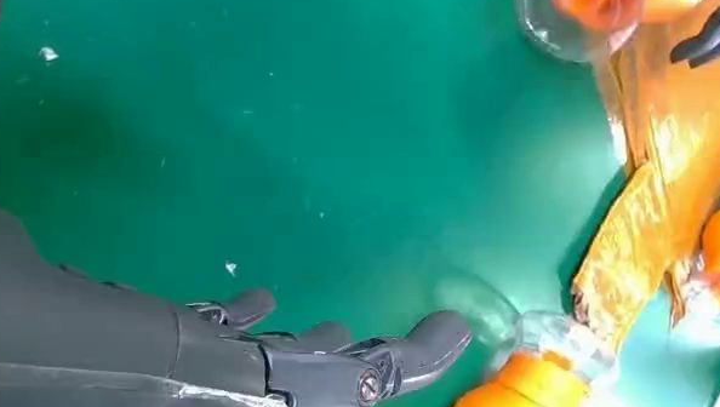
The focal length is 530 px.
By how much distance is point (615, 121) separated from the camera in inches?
15.15

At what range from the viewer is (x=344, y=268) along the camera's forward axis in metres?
0.246

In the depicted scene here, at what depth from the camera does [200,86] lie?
187 mm

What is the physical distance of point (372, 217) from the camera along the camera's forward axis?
9.91 inches

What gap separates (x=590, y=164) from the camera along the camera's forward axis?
1.232 ft

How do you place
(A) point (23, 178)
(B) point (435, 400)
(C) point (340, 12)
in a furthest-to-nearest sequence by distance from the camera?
(B) point (435, 400), (C) point (340, 12), (A) point (23, 178)

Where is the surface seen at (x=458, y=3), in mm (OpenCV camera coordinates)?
(49, -101, 263)

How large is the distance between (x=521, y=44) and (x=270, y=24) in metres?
0.164

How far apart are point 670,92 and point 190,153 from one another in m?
0.398

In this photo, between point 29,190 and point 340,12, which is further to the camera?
point 340,12

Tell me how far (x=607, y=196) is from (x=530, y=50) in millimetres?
155

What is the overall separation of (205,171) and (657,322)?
48.7 cm

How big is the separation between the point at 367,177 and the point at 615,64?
227 millimetres

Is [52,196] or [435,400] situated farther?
[435,400]

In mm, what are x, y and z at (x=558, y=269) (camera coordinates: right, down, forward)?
(139, 46, 373)

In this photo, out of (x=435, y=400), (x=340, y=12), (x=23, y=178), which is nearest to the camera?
(x=23, y=178)

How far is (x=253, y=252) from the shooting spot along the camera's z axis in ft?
0.700

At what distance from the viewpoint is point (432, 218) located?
279mm

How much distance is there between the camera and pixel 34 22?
0.151m

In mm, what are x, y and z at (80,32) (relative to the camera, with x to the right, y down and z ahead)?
(-87, -54, 159)

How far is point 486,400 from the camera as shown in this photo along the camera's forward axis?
0.960 ft

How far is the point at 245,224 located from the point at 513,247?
189mm

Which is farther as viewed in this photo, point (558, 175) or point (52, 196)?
point (558, 175)
